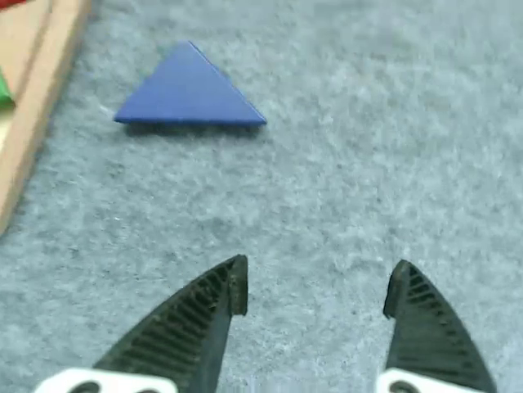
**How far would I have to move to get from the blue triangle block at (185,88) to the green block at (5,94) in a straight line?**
It's about 7.3 cm.

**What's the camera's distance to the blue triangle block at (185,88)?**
Approximately 15.6 cm.

